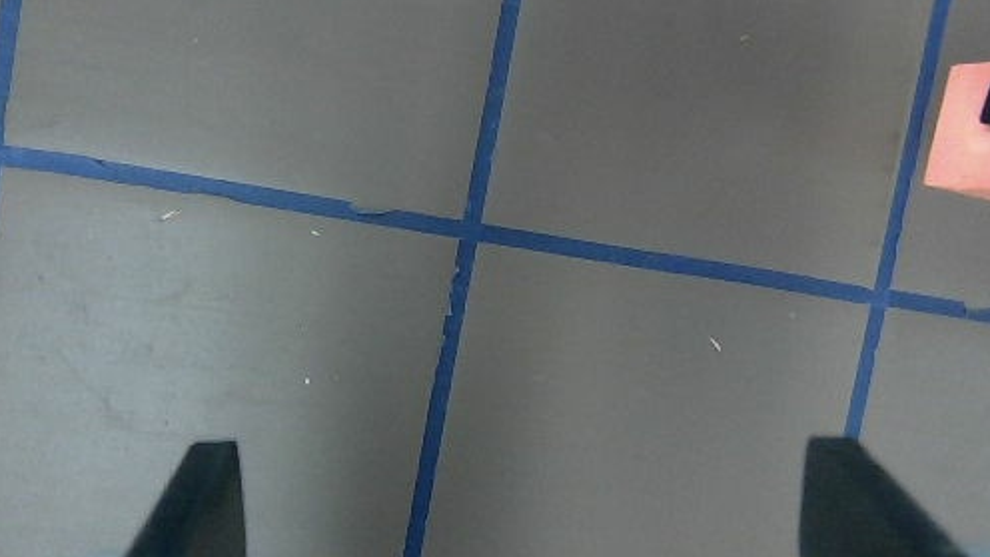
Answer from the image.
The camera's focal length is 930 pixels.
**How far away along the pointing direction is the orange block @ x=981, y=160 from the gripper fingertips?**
28.1 centimetres forward.

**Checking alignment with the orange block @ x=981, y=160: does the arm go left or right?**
Going by the photo, right.

